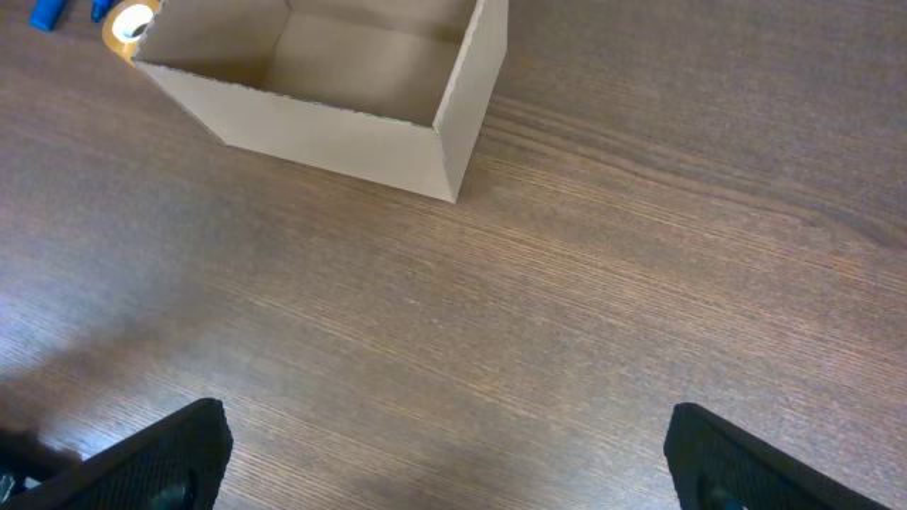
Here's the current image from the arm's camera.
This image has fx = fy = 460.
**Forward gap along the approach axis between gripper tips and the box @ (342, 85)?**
317 millimetres

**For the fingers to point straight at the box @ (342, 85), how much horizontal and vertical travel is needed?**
Left: 88 millimetres / up: 41 millimetres

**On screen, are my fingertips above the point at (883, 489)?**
Yes

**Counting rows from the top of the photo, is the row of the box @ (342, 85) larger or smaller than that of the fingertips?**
Smaller

